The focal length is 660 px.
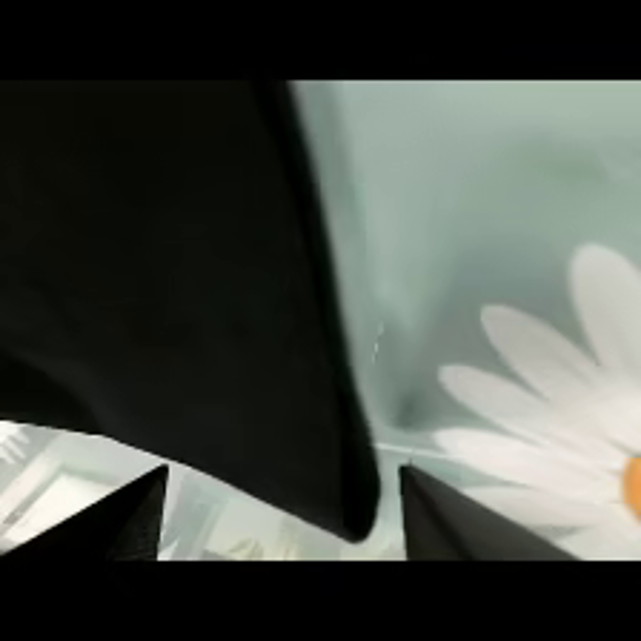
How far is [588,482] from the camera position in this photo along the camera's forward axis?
5.99 inches

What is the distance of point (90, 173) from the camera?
165mm

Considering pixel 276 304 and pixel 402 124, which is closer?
pixel 402 124

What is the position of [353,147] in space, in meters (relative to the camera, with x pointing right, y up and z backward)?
(0.015, 0.040, -0.127)

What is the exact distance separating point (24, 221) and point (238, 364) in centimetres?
7.5

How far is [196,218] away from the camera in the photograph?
0.519 feet

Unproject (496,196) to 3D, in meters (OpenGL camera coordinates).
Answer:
(0.039, 0.029, -0.118)

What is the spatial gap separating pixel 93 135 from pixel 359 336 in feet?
0.261

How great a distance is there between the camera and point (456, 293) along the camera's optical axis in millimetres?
136

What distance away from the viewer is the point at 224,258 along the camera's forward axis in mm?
163

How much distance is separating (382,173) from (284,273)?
38 millimetres

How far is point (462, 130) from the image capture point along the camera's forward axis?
0.114m

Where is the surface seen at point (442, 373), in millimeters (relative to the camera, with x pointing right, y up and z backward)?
(38, -4, -153)

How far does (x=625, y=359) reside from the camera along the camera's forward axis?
0.126 m

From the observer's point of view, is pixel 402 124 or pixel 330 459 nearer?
pixel 402 124

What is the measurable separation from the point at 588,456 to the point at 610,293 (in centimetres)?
4.5

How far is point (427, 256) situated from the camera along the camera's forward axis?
134 millimetres

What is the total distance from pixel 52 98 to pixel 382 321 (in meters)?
0.093

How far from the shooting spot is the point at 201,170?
14.7cm

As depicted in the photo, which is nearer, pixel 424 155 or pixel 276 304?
pixel 424 155

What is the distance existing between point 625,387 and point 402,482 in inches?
2.98
